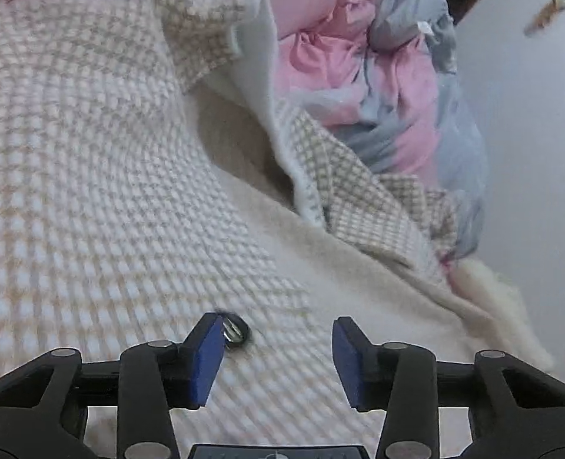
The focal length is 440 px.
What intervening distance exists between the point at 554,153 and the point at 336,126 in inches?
53.75

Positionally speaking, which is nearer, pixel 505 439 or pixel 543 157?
pixel 505 439

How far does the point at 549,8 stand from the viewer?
1.59 metres

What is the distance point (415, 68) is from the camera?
0.72 metres

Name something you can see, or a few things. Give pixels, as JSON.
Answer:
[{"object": "small dark ring", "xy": [234, 333]}]

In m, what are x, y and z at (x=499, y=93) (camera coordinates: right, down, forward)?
(0.956, -0.592, 1.713)

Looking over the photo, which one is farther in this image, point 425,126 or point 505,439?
point 425,126

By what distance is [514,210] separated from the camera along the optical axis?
1.55 meters

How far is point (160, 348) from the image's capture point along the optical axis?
0.10m

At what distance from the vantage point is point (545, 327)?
1339 mm

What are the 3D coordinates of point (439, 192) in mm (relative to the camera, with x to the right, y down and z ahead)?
(270, -64, 730)

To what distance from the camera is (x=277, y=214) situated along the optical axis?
0.41m

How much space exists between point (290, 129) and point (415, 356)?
0.41 m

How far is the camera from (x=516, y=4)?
1725mm

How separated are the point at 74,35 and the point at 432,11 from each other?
0.65 metres

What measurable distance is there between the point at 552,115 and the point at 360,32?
126.8 centimetres

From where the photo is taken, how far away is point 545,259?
1.41 meters

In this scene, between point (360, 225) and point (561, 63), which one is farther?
point (561, 63)
